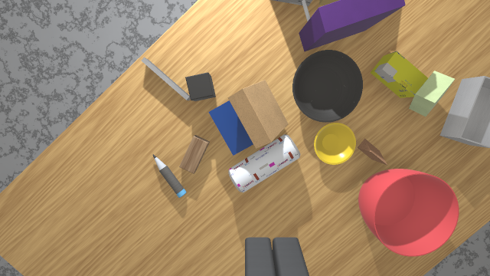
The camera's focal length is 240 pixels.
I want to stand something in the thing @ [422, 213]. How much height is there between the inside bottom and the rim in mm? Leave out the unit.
82

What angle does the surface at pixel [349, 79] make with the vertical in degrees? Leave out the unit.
42

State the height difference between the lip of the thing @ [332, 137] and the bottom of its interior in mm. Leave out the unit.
22

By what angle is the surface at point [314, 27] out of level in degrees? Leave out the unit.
90

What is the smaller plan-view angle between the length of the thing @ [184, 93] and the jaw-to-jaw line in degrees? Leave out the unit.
42

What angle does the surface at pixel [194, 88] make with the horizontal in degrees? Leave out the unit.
0

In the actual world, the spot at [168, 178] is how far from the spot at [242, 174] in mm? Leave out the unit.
147

